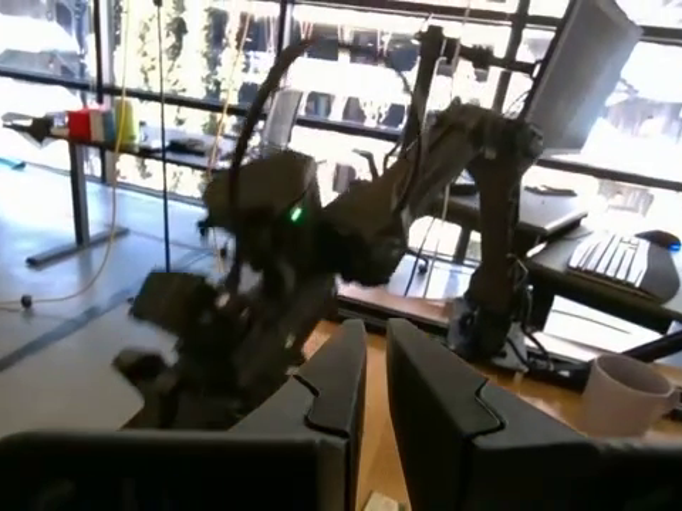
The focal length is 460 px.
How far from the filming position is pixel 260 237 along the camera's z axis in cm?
29.5

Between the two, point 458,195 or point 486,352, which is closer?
point 486,352

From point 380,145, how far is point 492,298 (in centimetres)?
290.0

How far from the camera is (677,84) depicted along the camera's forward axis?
3008mm

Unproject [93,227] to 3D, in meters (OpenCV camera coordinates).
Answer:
(-1.803, -0.201, 3.243)

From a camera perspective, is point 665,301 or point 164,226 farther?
point 164,226

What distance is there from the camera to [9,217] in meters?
3.190

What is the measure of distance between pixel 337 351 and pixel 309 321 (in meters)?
0.249

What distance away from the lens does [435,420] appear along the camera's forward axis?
0.229ft

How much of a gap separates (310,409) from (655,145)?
379.0cm

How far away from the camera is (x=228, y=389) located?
0.908 feet

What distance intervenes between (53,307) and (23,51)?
2.800m

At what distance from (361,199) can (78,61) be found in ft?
13.933

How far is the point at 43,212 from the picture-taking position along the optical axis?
3369 mm

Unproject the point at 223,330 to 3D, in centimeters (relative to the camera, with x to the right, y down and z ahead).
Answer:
(-7.2, 4.5, 27.7)

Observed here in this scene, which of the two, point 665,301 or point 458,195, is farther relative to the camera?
point 458,195

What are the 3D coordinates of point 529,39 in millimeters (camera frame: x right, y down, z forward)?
(1184, -1370, 2962)

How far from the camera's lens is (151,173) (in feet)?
12.462

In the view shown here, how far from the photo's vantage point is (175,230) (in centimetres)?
345.6

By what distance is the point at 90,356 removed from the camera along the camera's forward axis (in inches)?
77.10

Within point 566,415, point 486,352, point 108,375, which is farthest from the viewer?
point 108,375

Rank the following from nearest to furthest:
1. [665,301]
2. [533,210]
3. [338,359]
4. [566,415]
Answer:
[338,359]
[566,415]
[665,301]
[533,210]

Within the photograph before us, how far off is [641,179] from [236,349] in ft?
12.006
